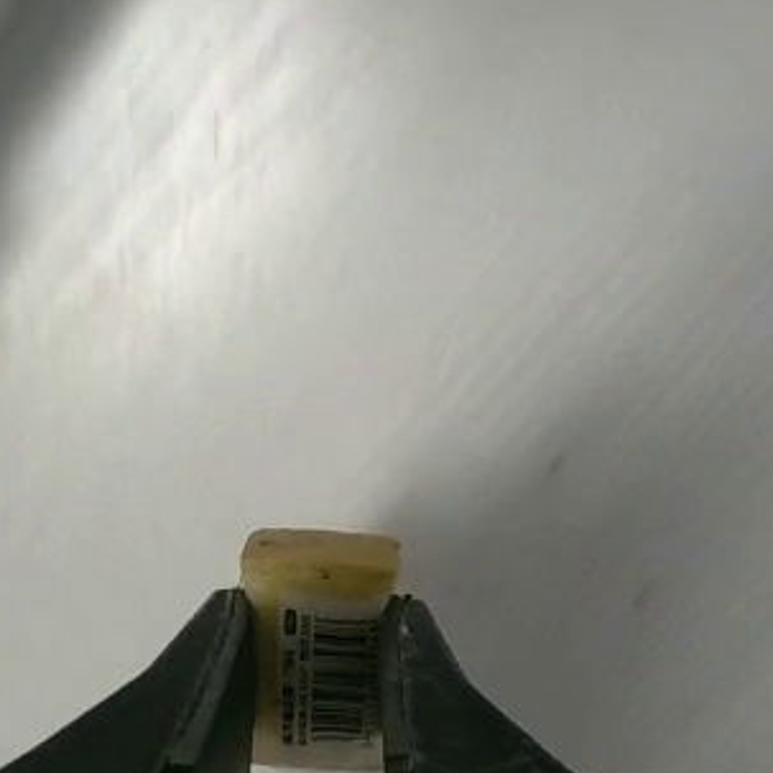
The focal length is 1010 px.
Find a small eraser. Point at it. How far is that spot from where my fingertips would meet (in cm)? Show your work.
Where the fingertips would meet: pixel (322, 620), depth ≈ 14.9 cm
Small eraser: pixel (317, 588), depth ≈ 13.8 cm
Ahead = object depth − fingertip depth = 13.8 − 14.9 = -1.1 cm
Right of the fingertips ≈ 0.0 cm
Down from the fingertips ≈ -0.6 cm
Straight-line distance = √(ahead² + right² + down²) = √((-1.1)² + 0.0² + (-0.6)²) = 1.3 cm
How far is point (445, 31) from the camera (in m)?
0.201
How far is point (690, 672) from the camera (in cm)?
22.7
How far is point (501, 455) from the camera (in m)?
0.218
